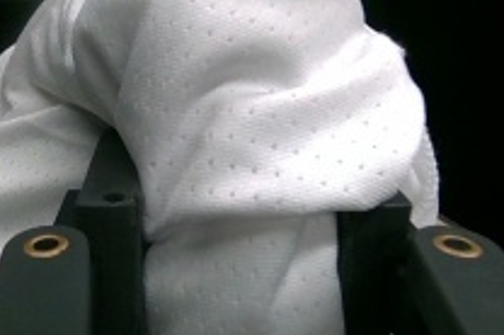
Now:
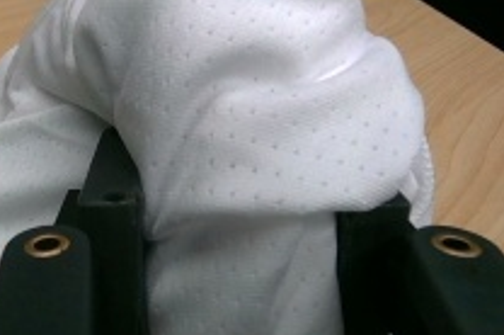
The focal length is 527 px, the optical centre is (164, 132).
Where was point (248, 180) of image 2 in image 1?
moved
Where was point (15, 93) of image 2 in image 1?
moved
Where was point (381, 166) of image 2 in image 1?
moved
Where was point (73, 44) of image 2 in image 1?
moved
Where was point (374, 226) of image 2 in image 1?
on the gripper
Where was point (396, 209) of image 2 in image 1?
on the gripper
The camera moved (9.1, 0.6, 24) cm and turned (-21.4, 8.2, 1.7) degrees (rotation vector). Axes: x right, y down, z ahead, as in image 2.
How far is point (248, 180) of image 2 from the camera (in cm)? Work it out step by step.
Match in image 1: it moved, so can't triangulate
Estimated depth ~ 7.7 cm
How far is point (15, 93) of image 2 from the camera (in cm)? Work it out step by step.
Match in image 1: it moved, so can't triangulate
Estimated depth ~ 12.5 cm
